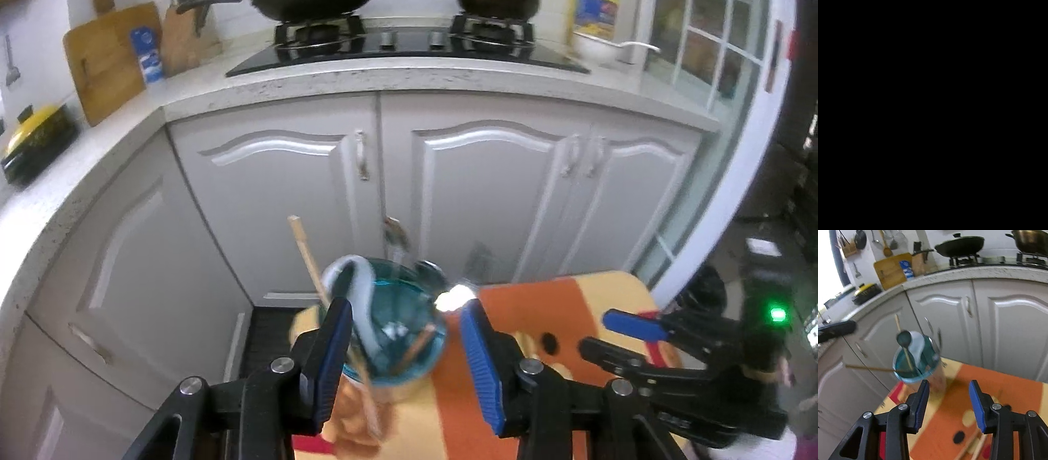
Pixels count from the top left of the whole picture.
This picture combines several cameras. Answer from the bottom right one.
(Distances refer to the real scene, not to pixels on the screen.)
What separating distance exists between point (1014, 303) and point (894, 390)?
0.558m

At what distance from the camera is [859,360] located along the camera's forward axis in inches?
23.02

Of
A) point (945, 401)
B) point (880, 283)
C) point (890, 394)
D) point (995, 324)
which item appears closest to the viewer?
point (945, 401)

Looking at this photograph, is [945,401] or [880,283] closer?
[945,401]

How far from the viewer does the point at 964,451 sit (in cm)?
18.1

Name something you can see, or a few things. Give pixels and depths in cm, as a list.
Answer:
- utensil-filled blue-rimmed plastic cup [917, 364]: 32.2 cm

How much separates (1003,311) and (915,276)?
85.9cm

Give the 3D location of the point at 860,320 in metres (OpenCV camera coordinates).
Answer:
(-0.385, -0.129, 0.553)

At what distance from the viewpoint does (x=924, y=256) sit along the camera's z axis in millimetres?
840

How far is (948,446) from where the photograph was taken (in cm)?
20.3

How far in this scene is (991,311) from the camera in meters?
0.479

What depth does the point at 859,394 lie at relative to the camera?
0.594 meters

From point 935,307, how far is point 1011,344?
0.452 metres

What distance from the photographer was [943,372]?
0.986 feet

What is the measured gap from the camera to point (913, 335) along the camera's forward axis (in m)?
0.313

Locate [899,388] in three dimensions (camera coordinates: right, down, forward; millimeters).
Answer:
(-118, 147, 393)

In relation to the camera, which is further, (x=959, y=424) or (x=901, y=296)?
(x=901, y=296)

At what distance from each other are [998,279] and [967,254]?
14.26 inches
